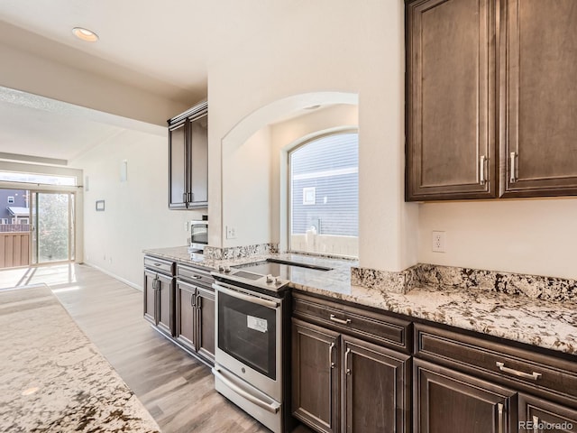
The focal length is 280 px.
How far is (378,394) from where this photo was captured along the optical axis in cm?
143

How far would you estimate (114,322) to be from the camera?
3.64 meters

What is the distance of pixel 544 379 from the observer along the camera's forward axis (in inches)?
40.1

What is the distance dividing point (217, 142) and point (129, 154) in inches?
141

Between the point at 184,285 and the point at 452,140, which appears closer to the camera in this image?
the point at 452,140

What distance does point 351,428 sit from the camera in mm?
1531

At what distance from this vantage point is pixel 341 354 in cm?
156

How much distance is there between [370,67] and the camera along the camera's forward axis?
5.53ft

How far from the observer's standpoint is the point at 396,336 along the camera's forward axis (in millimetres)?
1366

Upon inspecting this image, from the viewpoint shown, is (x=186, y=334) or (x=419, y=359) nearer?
(x=419, y=359)

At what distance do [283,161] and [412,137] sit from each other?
1753mm

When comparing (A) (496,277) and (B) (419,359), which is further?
(A) (496,277)

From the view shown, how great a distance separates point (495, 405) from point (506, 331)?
1.00 ft

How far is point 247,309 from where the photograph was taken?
1983 millimetres

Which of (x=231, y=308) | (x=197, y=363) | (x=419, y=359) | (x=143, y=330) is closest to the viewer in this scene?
(x=419, y=359)

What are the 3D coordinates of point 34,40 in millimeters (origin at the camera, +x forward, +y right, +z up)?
(2285, -2081, 1445)

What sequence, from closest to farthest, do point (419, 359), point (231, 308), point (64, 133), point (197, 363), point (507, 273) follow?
point (419, 359)
point (507, 273)
point (231, 308)
point (197, 363)
point (64, 133)

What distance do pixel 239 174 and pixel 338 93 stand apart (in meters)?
1.34

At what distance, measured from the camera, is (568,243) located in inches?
55.8

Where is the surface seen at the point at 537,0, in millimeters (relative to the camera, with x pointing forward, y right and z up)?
(1255, 1122, 972)

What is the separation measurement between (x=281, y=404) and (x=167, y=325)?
5.77ft

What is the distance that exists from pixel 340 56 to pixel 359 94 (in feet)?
1.00

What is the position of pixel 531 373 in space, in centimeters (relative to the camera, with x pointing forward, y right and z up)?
(103, 90, -58)
